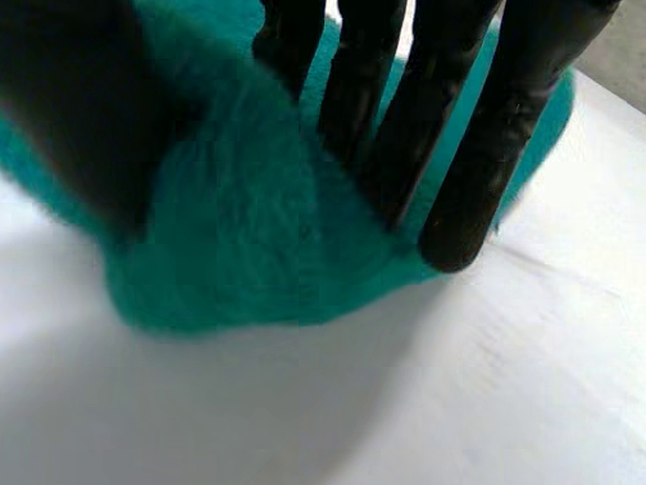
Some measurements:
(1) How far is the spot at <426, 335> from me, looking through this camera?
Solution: Depth: 15 centimeters.
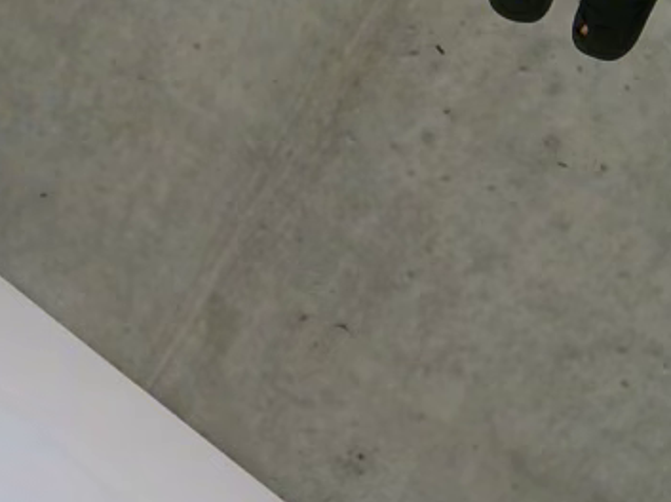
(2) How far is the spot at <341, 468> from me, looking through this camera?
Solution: Depth: 69 centimeters.
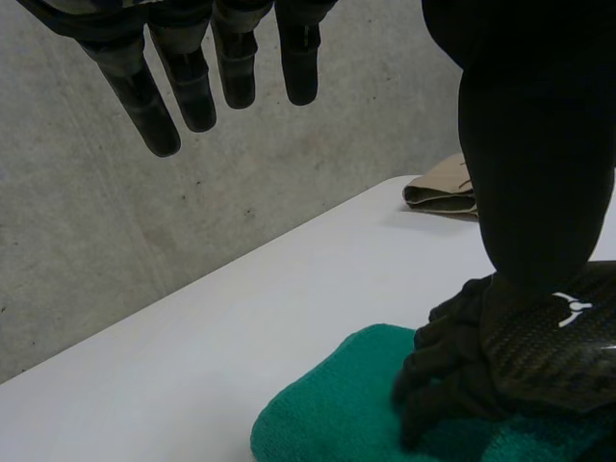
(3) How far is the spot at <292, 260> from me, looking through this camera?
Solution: Depth: 66 centimeters.
